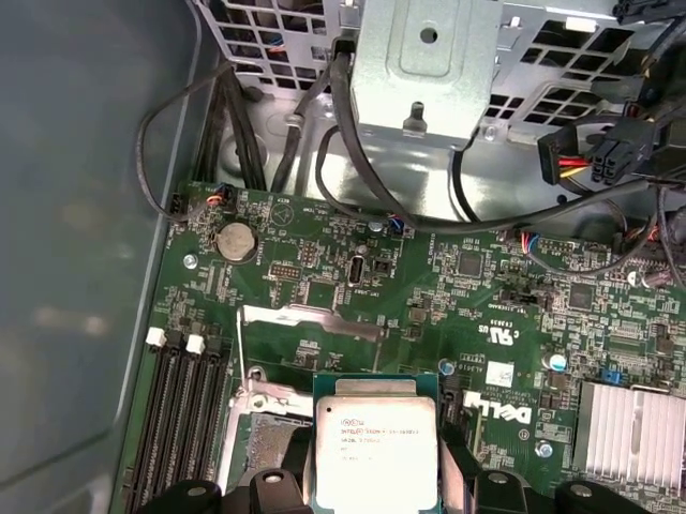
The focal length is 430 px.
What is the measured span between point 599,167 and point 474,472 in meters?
0.104

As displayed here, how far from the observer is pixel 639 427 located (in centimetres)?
20.1

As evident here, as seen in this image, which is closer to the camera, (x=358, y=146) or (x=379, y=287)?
(x=358, y=146)

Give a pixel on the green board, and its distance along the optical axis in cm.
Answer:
(429, 278), 22.1 cm

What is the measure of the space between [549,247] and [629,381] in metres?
0.077

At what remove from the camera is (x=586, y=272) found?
8.42 inches

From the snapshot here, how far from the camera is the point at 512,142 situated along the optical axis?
242 millimetres

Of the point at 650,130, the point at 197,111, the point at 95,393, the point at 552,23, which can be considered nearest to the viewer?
the point at 650,130

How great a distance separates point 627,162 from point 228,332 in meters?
0.188

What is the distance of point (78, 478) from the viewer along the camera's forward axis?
19.0cm

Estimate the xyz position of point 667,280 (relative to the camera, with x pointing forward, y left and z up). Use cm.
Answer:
(20.6, -16.0, -0.8)

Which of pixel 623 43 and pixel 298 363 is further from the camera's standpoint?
pixel 298 363

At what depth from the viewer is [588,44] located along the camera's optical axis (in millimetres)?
164

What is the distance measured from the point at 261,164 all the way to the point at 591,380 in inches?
8.26

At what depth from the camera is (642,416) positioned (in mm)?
201

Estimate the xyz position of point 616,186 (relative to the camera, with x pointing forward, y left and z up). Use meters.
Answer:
(0.203, -0.133, 0.037)

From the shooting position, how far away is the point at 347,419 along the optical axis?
14.8 centimetres

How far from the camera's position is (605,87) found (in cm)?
14.7

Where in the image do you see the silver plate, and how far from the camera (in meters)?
(307, 317), 0.222 meters
